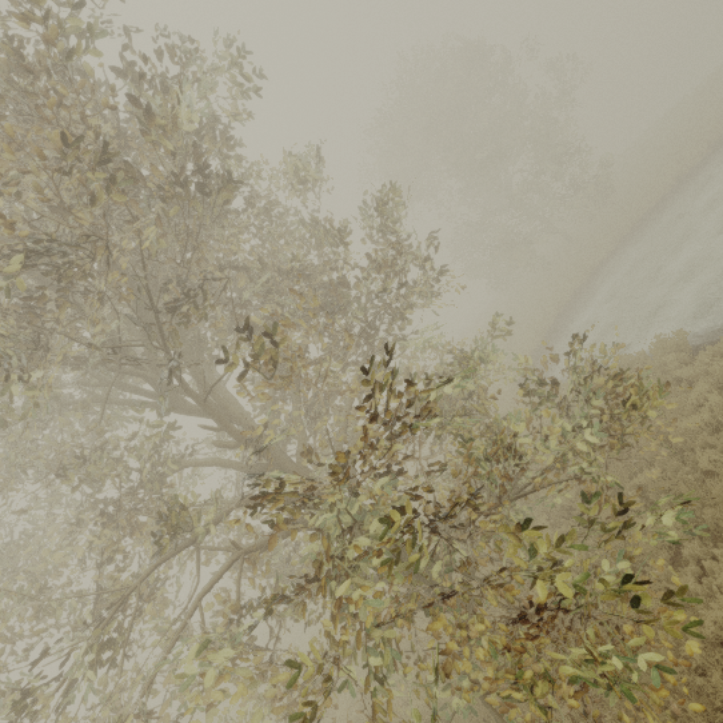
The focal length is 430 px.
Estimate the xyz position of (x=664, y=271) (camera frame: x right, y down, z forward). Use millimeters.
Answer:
(12336, -3629, 17291)

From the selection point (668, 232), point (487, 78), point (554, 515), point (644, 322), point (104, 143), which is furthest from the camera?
point (487, 78)

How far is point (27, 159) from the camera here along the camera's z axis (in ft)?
17.3

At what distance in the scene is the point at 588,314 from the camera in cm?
2057

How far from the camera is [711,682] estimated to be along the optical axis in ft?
19.1

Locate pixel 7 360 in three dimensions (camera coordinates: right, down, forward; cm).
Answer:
(-332, 0, 404)

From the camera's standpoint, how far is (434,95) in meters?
31.1

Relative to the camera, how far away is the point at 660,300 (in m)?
15.8

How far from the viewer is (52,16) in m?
4.94

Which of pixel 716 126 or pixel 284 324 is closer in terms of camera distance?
pixel 284 324

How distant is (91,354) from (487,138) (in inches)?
1010

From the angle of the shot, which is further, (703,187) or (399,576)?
(703,187)

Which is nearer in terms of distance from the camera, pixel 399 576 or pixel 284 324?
pixel 399 576

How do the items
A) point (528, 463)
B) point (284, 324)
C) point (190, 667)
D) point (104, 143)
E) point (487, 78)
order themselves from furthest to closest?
point (487, 78) → point (528, 463) → point (284, 324) → point (104, 143) → point (190, 667)

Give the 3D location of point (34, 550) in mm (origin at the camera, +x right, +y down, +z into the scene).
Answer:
(-6387, 3699, 8318)

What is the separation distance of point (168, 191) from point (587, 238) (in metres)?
31.7

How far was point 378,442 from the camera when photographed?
5331 mm

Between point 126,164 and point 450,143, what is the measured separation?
26965 millimetres

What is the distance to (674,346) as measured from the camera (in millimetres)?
11946
